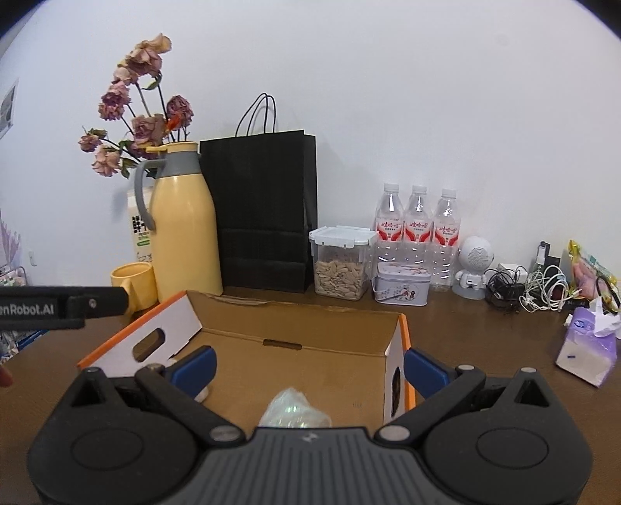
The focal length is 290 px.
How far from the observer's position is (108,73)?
0.624m

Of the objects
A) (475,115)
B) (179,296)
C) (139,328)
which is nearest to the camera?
(139,328)

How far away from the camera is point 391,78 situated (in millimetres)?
510

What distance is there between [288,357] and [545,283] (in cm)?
58.7

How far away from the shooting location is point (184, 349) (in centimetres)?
39.2

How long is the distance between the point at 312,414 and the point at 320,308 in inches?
6.97

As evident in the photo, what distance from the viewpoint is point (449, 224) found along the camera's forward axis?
0.555 meters

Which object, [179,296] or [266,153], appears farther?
[266,153]

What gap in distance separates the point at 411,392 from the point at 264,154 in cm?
49.7

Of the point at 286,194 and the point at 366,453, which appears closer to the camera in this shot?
the point at 366,453

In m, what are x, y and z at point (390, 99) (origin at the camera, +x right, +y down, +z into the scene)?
(0.175, -0.399, 0.529)

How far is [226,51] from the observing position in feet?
1.814

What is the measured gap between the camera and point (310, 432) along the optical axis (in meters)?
0.057

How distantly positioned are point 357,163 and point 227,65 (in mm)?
432

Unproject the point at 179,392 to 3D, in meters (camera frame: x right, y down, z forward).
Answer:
(-0.036, 0.031, 0.070)

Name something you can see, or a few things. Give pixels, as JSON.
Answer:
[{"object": "crumpled clear bag", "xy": [293, 410]}]

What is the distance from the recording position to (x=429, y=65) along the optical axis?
47.5 centimetres

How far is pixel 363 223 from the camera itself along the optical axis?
64.5 cm
